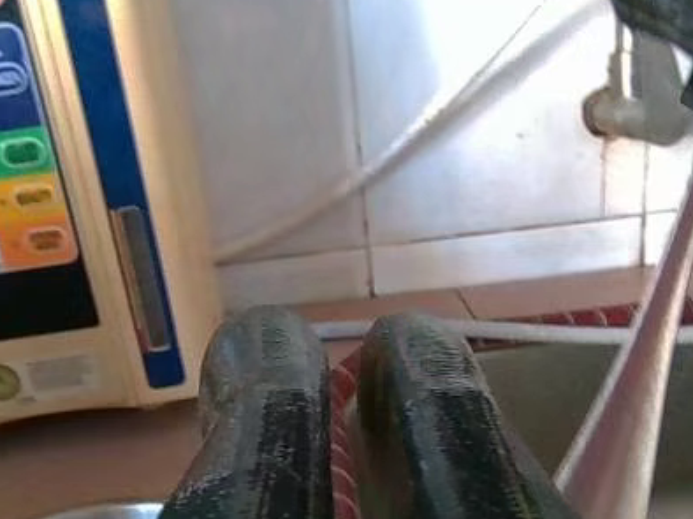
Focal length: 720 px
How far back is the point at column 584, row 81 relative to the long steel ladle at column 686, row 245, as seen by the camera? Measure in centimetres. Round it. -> 32 centimeters
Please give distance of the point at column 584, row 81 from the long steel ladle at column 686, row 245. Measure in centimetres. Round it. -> 35 centimeters
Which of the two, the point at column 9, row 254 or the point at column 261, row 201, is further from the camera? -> The point at column 261, row 201
